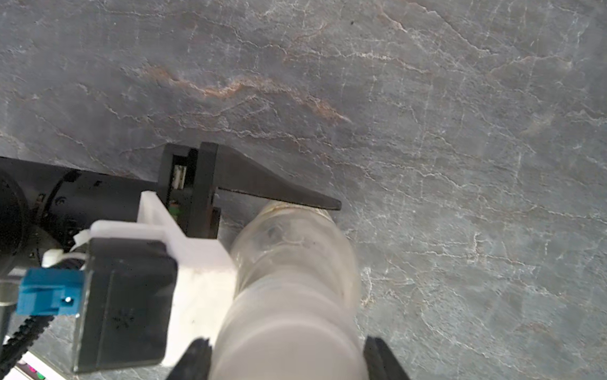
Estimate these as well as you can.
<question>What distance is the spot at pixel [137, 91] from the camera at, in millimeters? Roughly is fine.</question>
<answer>In camera coordinates, the spot at pixel [137, 91] has a depth of 283 mm.</answer>
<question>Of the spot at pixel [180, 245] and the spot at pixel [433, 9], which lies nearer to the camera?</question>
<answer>In the comparison between the spot at pixel [180, 245] and the spot at pixel [433, 9], the closer to the camera is the spot at pixel [180, 245].</answer>
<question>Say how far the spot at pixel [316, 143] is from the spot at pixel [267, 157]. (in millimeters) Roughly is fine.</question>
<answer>Straight-line distance, the spot at pixel [316, 143] to the spot at pixel [267, 157]: 41 mm.</answer>
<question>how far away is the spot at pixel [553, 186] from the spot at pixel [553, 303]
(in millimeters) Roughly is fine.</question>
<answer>The actual distance between the spot at pixel [553, 303] and the spot at pixel [553, 186] is close to 83 mm.</answer>
